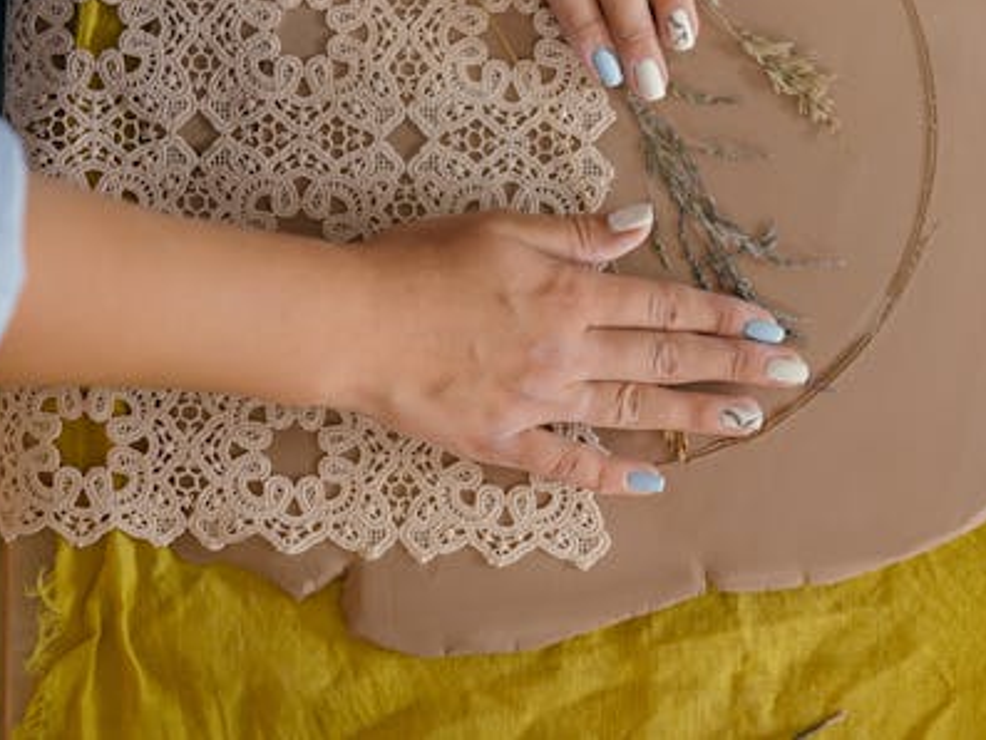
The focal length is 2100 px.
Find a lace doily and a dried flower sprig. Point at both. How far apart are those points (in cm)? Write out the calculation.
Lace doily: pixel (274, 110), depth ~ 79.1 cm
Dried flower sprig: pixel (706, 214), depth ~ 80.0 cm
Difference in the image plane ~ 16.7 cm
Depth difference = 80.0 - 79.1 = 0.9 cm
Distance = sqrt(difference in the image plane**2 + depth difference**2) = sqrt(16.7**2 + 0.9**2) = 16.7 cm
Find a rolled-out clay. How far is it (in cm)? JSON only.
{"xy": [925, 103], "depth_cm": 81.6}
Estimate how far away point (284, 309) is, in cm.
69.7
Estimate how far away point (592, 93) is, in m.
0.796
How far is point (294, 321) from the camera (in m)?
0.700
